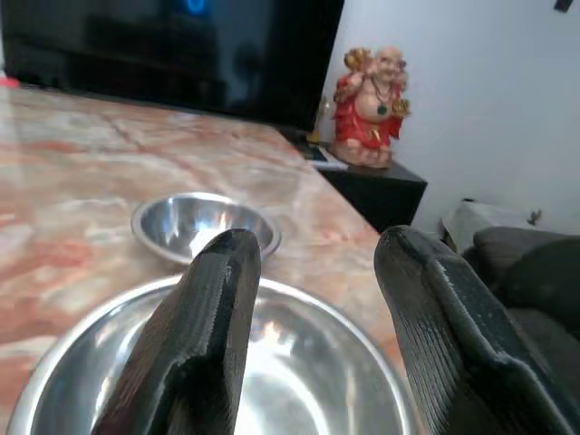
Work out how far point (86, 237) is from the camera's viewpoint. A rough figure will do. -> roughly 13 inches
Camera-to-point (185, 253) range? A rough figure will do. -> roughly 13 inches
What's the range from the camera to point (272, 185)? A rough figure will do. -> roughly 22 inches
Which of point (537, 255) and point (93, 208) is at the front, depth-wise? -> point (93, 208)
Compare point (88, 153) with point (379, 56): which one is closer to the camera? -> point (88, 153)
